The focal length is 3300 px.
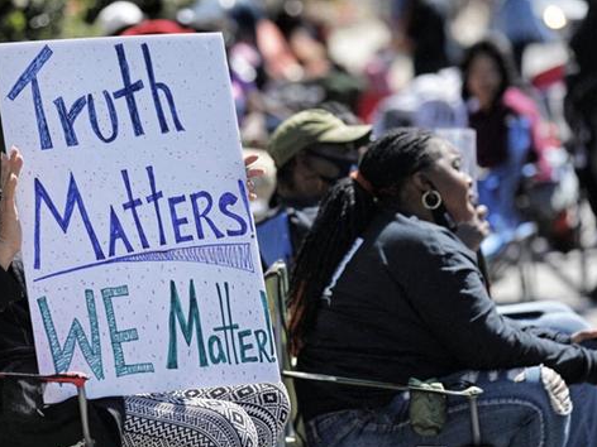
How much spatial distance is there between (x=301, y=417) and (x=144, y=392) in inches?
60.1

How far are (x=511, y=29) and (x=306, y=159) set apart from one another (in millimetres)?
16965

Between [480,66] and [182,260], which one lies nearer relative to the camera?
[182,260]

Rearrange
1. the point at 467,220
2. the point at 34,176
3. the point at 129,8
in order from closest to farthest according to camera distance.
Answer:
the point at 34,176 < the point at 467,220 < the point at 129,8

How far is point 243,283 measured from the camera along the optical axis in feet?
27.9

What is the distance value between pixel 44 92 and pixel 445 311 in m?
1.52

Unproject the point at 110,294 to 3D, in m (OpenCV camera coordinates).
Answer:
(-0.47, 0.18, 8.22)

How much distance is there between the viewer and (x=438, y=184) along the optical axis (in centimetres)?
973

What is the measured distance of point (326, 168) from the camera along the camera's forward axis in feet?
39.8

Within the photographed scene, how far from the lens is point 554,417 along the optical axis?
9.10m

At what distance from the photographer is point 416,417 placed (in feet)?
29.6

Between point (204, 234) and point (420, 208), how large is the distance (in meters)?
1.41

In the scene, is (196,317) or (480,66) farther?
(480,66)

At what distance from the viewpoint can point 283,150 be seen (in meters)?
12.1

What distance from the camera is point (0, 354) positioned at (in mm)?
8326

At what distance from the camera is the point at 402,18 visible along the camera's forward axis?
125ft

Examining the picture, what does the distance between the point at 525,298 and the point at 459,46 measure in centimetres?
1756

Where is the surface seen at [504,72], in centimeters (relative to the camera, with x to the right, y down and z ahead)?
(120, -88, 1919)

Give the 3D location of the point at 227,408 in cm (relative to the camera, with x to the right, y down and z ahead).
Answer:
(-18, 47, 843)

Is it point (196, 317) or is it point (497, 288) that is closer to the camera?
point (196, 317)

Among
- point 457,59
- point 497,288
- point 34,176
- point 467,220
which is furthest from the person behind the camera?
point 457,59

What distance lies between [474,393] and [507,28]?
66.2ft

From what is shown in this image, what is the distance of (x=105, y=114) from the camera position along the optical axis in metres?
8.31
